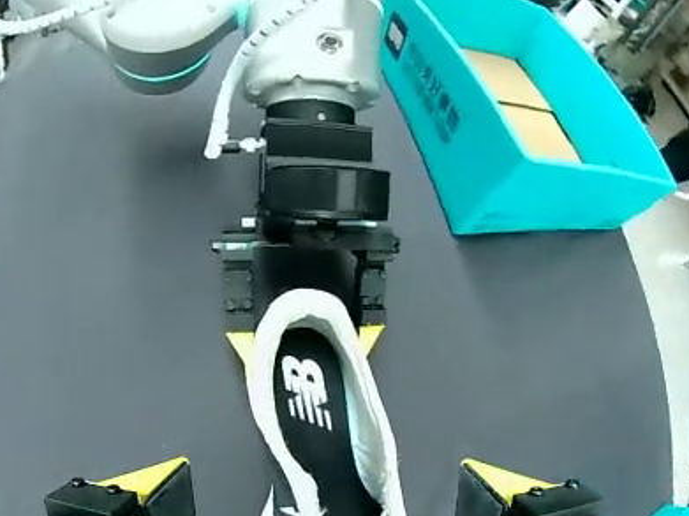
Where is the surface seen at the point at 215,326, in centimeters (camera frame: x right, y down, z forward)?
(-11.1, 5.7, 30.2)

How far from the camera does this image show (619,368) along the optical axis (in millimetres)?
360

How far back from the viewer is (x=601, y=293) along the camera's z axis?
15.66 inches

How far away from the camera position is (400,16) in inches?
15.25

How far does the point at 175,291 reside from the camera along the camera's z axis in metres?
0.308

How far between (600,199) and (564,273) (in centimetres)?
10.3

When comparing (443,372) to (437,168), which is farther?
(437,168)

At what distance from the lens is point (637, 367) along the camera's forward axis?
0.367 m

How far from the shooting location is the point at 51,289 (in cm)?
28.7

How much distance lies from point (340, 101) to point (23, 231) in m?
0.371

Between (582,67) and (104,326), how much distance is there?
70.4 cm

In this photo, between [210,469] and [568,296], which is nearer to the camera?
[210,469]

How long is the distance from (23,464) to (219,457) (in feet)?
0.695

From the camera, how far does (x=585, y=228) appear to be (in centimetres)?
42.8

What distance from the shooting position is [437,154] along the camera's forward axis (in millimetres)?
385

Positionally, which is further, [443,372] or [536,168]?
[443,372]

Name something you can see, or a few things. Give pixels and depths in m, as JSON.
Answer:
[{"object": "thin insole", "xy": [316, 428], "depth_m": 0.249}]

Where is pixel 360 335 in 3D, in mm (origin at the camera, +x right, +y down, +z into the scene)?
(12, 58, 275)
